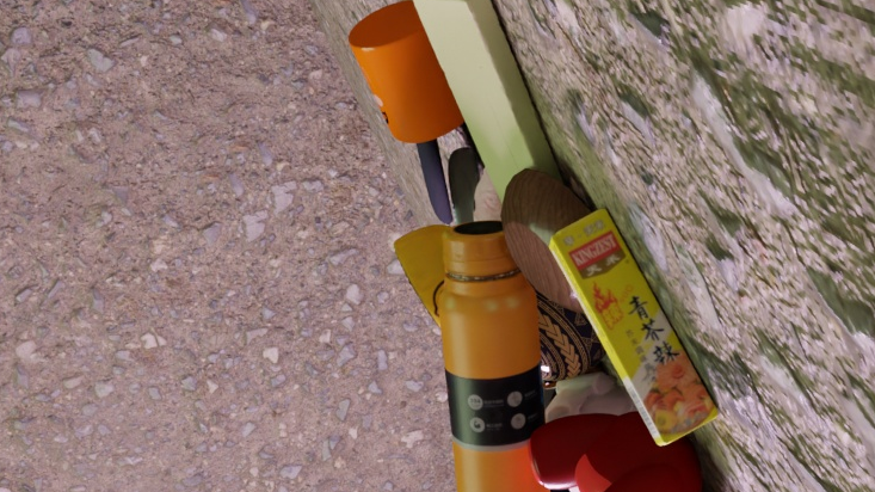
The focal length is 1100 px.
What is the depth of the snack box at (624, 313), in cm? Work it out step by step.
Endpoints: (573, 223), (691, 433)
Physical size: about 15.0 cm
Size in pixels = sqrt((691 - 573)^2 + (433 - 223)^2) = 241 px
Depth = focal length * physical size / size in pixels = 1100 * 15.0 / 241 = 68.5 cm
